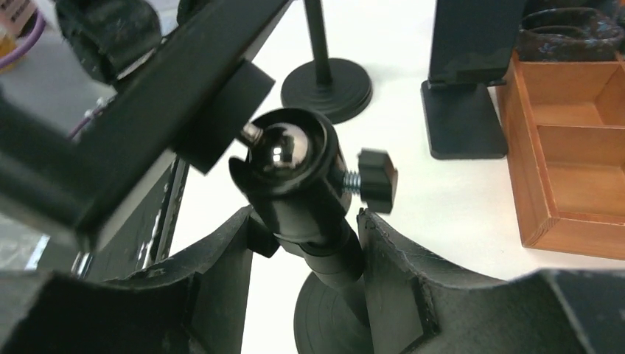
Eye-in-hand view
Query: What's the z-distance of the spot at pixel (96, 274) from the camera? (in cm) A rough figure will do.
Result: 29 cm
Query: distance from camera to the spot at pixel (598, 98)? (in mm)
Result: 313 mm
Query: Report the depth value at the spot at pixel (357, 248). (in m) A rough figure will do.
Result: 0.13 m
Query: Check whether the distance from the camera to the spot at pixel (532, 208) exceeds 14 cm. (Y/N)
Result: Y
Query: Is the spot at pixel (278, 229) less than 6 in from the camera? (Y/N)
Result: Y
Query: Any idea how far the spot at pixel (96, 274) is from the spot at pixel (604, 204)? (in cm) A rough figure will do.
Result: 44 cm
